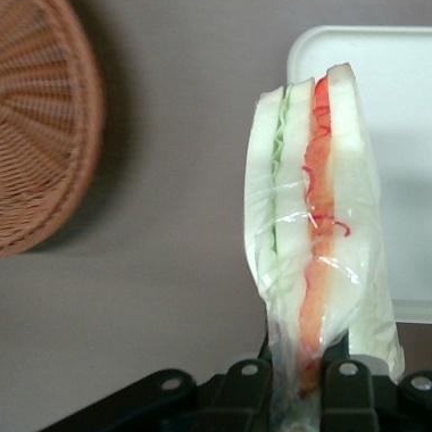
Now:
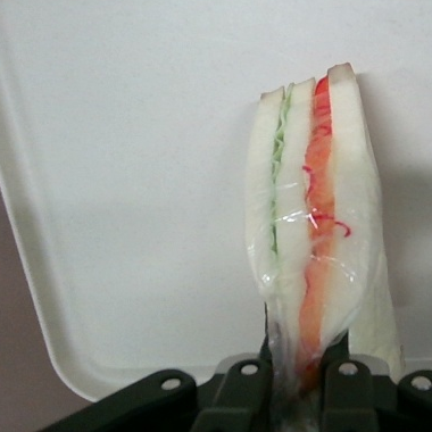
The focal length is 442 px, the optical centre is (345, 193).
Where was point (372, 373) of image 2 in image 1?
on the gripper
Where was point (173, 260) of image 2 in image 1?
[386, 229]
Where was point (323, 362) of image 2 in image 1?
on the gripper
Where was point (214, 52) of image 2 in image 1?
out of view
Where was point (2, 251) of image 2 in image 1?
hidden
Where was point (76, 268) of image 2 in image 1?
hidden
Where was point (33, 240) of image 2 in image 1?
hidden
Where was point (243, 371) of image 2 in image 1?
on the gripper
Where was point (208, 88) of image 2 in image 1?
out of view
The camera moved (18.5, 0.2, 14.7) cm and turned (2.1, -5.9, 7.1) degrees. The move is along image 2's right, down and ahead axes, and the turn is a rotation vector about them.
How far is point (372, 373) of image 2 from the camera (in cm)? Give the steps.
In image 1: it moves with the camera, so can't triangulate
Depth by eye ≈ 12.3 cm
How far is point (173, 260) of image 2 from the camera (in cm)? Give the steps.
In image 1: (386, 229)
Lens distortion: small
With the camera's turn undone = (386, 229) rotated by (-2.1, 5.9, -7.1) degrees = (438, 238)
Disparity in x = 438 - 173 = 265 px
Pixels from centre = 438 - 345 = 93 px
Depth = (focal length × move right - pixels from centre × move ahead) / disparity = (442 × 18.5 - 93 × 14.7) / 265 = (8177 - 1367.1) / 265 = 6809.9 / 265 = 25.7 cm
